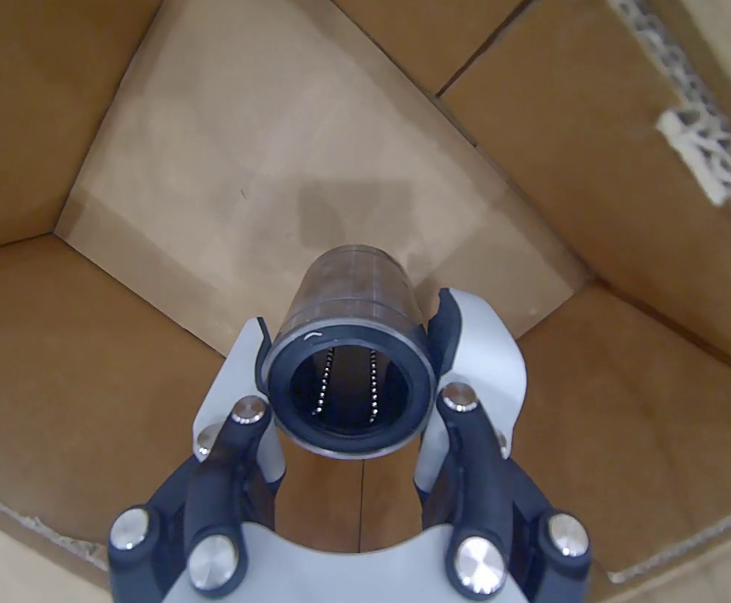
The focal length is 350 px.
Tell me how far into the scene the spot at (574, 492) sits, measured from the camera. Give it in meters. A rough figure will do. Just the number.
0.14

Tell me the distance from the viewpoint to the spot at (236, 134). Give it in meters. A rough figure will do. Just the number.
0.20

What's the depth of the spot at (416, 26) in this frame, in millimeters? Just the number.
125

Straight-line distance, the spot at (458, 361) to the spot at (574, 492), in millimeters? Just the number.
112

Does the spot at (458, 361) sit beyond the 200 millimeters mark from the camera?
no

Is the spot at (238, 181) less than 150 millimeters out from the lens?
no

